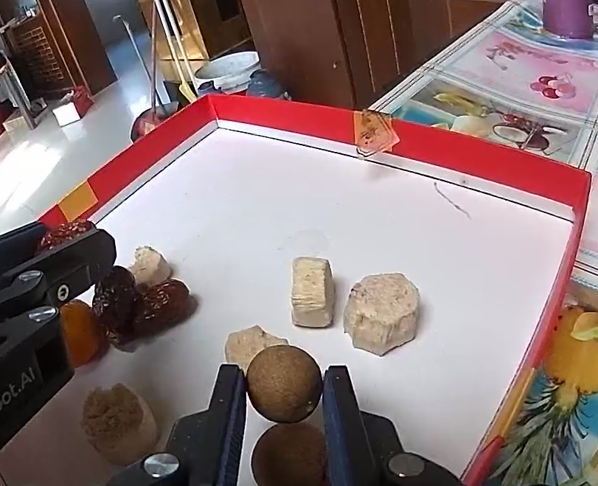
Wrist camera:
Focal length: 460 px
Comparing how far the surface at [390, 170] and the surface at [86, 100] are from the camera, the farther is the surface at [86, 100].
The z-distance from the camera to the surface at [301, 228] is 22.6cm.
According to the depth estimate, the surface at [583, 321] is 16.5cm from the camera.
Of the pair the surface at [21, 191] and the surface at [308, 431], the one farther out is the surface at [21, 191].
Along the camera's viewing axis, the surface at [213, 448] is 8.3cm out.
